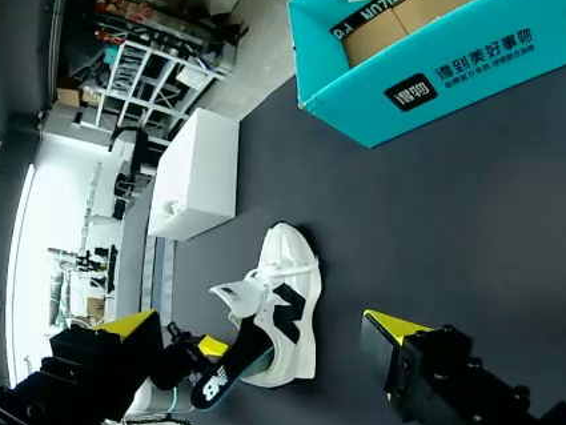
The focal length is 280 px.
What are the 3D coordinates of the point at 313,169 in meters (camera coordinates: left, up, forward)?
(-0.059, 0.082, 0.532)

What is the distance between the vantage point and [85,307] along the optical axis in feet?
10.66

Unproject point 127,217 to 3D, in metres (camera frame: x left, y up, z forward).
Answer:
(1.460, -0.050, 2.341)

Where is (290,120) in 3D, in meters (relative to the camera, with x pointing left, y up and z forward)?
(-0.020, 0.211, 0.620)

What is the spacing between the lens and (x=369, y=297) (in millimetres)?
384

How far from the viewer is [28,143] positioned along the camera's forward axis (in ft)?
10.28

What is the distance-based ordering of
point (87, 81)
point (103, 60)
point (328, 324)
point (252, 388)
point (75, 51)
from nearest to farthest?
1. point (328, 324)
2. point (252, 388)
3. point (75, 51)
4. point (103, 60)
5. point (87, 81)

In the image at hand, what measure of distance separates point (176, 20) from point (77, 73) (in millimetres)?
1546

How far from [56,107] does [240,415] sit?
538.4cm

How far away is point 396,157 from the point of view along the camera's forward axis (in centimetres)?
39.4

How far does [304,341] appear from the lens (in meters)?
0.42

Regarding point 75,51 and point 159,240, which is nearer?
point 159,240

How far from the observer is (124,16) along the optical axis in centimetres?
219.7

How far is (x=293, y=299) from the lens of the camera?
437 millimetres

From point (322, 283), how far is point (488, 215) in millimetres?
284

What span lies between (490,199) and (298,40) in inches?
14.19

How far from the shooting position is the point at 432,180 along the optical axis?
0.34 meters

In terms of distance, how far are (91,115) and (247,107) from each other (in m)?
3.35

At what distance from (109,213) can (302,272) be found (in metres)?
3.98

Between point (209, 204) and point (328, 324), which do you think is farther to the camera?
point (209, 204)

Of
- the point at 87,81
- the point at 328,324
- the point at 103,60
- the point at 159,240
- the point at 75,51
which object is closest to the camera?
the point at 328,324

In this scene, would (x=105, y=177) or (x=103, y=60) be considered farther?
(x=105, y=177)

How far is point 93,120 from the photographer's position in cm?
389.4
